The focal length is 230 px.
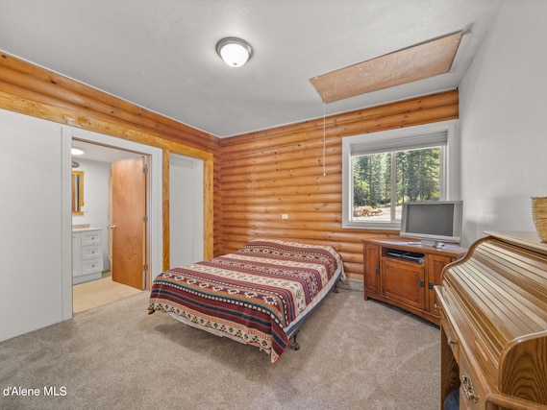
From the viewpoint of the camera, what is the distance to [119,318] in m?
2.55

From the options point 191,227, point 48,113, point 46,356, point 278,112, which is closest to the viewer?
point 46,356

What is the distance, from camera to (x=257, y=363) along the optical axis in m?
1.83

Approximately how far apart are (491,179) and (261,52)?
224 centimetres

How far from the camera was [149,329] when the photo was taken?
7.62ft

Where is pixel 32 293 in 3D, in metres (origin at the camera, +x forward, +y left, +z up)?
(2.28, 2.41, -0.88)

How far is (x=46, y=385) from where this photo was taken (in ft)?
5.25

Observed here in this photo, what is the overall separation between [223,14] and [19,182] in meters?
2.45

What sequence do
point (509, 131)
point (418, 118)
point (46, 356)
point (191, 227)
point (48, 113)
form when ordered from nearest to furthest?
point (509, 131) → point (46, 356) → point (48, 113) → point (418, 118) → point (191, 227)

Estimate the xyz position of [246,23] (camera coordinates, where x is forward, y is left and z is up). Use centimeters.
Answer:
(180, 22, 144)

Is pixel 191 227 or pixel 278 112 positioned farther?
pixel 191 227

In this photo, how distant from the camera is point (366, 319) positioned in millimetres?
2498

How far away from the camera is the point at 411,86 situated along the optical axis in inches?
109

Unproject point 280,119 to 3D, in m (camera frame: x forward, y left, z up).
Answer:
(3.78, -0.11, 1.42)

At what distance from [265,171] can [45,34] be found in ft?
9.84

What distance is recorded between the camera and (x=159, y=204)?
344 centimetres

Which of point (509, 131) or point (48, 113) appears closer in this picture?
point (509, 131)

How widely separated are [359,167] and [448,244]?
1526mm

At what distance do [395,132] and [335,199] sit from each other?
1235 millimetres

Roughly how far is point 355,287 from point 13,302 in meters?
3.90

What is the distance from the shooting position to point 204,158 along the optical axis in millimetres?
4293

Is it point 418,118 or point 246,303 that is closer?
point 246,303

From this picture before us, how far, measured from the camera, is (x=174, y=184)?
14.0 ft
